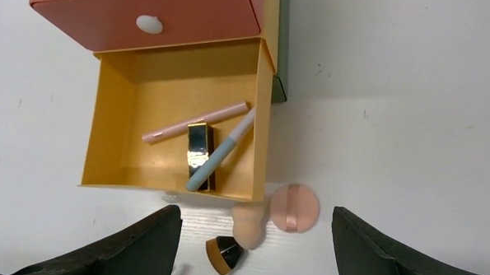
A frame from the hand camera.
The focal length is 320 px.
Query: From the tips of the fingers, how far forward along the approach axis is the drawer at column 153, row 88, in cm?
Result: About 25 centimeters.
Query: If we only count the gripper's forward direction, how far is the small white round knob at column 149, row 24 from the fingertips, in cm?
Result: About 19 centimeters.
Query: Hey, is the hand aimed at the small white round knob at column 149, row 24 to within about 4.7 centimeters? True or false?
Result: False.
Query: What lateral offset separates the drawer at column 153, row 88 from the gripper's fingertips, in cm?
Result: Left 13 centimeters.
